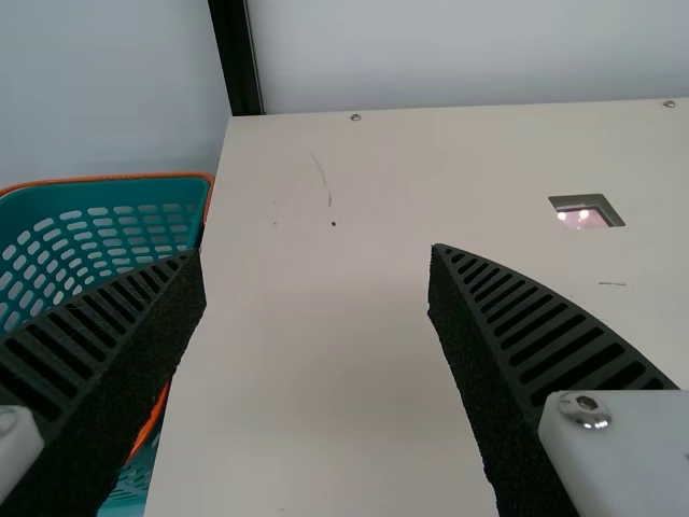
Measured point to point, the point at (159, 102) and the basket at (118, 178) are 129 millimeters apart.
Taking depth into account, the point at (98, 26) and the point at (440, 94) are 461 millimeters apart.
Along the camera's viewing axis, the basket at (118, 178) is 552 millimeters out.
